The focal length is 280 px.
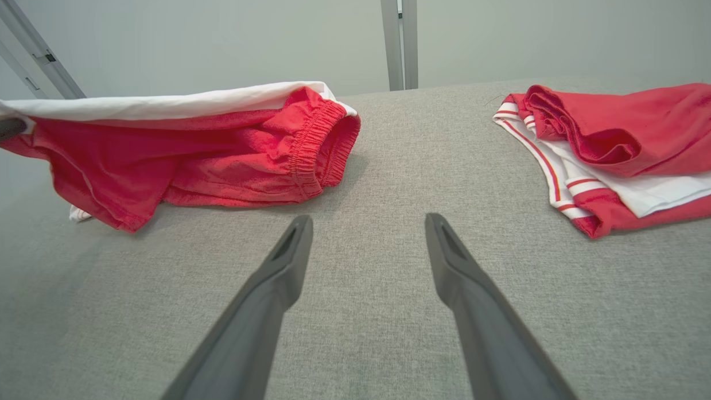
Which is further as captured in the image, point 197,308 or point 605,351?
point 197,308

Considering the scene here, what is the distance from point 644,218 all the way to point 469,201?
0.379 feet

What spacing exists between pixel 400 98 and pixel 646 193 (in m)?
0.300

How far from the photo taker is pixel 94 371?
8.00 inches

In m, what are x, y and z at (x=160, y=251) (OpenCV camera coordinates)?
(-0.181, 0.048, 0.261)

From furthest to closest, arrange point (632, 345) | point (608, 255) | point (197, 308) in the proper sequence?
point (197, 308) → point (608, 255) → point (632, 345)

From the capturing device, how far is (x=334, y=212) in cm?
25.3

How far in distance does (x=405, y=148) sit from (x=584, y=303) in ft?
0.652

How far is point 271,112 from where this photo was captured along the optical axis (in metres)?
0.250

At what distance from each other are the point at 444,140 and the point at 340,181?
122 millimetres

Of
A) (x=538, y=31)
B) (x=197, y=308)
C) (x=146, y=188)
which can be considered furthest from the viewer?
(x=538, y=31)

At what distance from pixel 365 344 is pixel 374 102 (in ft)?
1.094

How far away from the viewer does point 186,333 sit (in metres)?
0.206

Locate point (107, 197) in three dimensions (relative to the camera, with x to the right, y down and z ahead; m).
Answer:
(-0.228, -0.002, 0.254)

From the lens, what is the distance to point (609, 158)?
0.197 metres

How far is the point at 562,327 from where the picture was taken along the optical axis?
164 mm

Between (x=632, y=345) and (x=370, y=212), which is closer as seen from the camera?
(x=632, y=345)

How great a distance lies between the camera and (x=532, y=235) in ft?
0.676

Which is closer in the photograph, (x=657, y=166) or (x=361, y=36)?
(x=657, y=166)

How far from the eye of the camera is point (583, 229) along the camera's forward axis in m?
0.196

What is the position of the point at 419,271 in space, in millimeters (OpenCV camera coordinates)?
(46, 51, 202)

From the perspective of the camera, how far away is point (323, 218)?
0.822 feet

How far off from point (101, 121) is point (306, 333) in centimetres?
23.1
